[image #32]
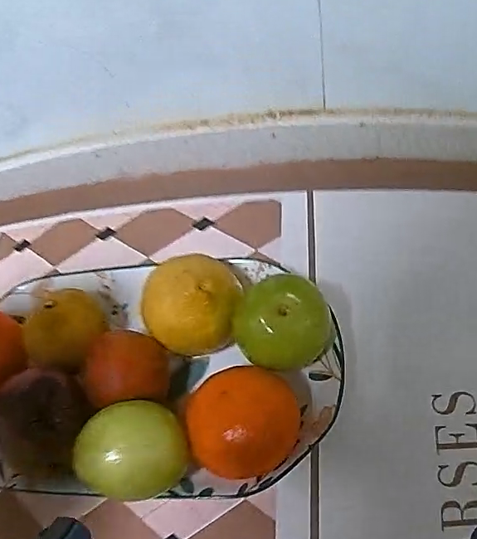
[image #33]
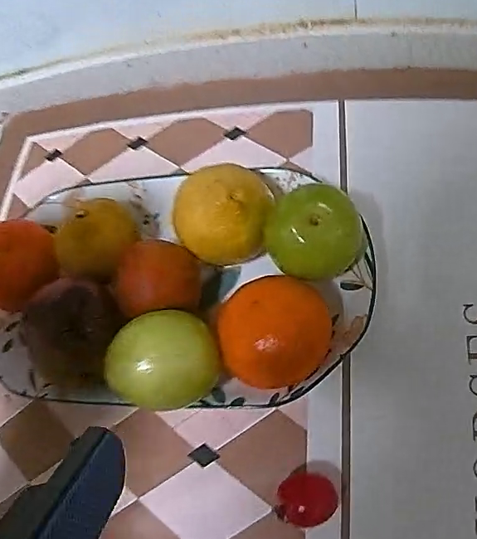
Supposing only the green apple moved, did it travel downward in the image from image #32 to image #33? no
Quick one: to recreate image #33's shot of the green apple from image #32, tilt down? yes
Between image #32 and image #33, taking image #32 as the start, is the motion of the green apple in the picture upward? yes
